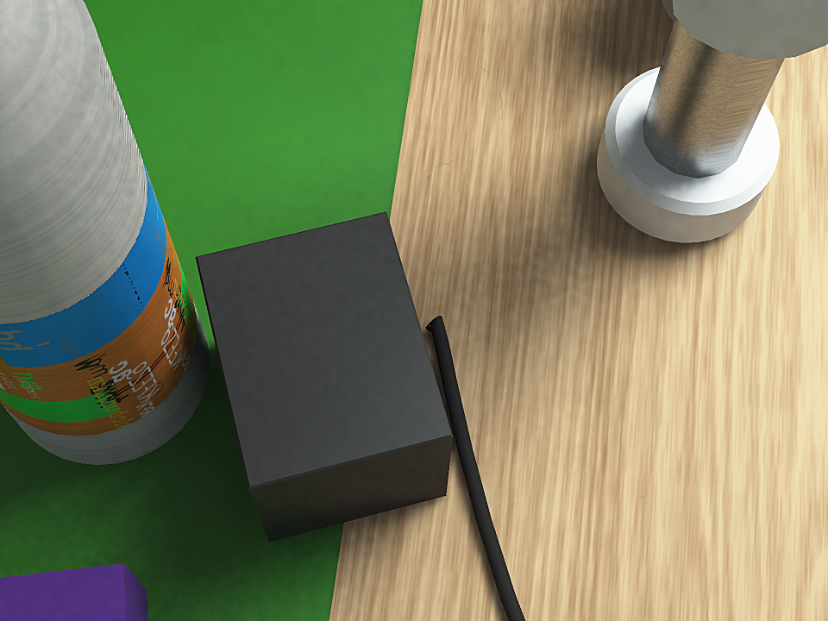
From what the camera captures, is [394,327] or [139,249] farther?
[394,327]

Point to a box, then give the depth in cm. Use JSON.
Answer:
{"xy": [327, 376], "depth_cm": 49.5}

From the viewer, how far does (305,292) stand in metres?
0.508

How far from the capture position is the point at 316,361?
0.497 metres

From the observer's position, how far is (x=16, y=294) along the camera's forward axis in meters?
0.406

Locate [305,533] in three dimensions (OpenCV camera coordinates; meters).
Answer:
(-0.045, 0.092, 0.556)

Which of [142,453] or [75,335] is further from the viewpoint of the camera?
[142,453]

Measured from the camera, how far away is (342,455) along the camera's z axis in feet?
1.585

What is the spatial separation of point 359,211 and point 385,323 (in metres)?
0.122

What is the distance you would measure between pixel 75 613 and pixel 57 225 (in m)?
0.175

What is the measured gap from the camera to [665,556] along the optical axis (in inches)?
21.76

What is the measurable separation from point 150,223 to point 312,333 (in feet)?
0.269

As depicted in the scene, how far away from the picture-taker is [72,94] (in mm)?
360

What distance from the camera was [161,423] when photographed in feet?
1.809

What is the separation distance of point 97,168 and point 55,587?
185mm

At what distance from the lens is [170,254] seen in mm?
486

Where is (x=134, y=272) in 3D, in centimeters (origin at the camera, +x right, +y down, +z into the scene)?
(-9.2, -1.2, 44.5)

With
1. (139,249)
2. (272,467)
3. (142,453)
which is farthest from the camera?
(142,453)
